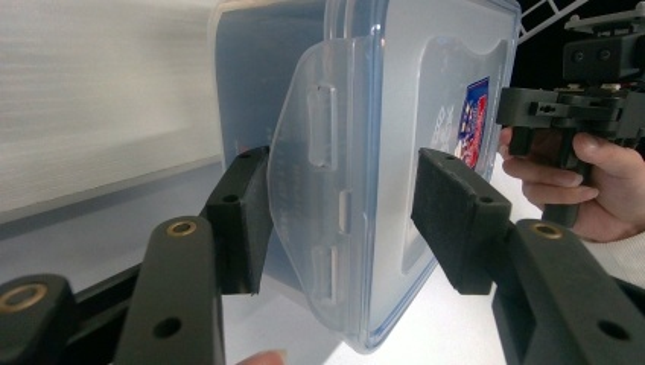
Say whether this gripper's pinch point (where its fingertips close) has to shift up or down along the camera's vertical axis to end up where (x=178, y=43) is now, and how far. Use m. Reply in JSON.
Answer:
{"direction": "up", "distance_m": 0.066}

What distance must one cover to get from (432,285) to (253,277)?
20.7cm

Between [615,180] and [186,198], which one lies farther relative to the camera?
[615,180]

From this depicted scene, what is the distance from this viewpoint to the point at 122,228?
12.6 cm

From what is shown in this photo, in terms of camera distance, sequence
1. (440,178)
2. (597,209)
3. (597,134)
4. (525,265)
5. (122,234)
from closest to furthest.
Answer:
(525,265) → (440,178) → (122,234) → (597,134) → (597,209)

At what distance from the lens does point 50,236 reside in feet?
0.36

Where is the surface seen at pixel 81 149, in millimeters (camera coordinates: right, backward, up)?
(-89, -121, 12)

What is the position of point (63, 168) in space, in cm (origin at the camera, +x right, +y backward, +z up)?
(-9.2, -11.6, 0.5)

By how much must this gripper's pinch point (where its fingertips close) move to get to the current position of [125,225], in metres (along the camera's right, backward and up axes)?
(-0.081, -0.020, -0.021)

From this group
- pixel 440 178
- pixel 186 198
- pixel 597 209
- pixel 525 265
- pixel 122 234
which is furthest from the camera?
pixel 597 209

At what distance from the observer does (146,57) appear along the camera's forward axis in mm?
153

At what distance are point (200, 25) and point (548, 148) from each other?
26.3 centimetres

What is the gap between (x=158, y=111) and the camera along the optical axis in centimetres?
14.7

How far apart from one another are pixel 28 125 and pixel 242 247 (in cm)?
9.7

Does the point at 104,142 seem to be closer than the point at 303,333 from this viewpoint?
Yes

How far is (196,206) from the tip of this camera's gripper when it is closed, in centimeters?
7.7

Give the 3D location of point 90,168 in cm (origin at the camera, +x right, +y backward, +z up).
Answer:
(-8.7, -12.2, 0.6)

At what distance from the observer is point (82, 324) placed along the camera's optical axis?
0.190 feet

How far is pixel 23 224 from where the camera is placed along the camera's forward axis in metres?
0.11

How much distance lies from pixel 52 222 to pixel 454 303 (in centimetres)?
25.9

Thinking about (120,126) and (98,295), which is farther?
(120,126)

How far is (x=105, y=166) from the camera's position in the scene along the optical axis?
12.7 centimetres

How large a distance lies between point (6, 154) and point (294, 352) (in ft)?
0.44

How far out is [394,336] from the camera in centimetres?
20.0

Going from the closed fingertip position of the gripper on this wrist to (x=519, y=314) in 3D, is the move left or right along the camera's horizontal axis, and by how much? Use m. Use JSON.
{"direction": "right", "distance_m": 0.034}

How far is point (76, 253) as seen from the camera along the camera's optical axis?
0.373ft

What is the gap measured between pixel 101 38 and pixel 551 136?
297 millimetres
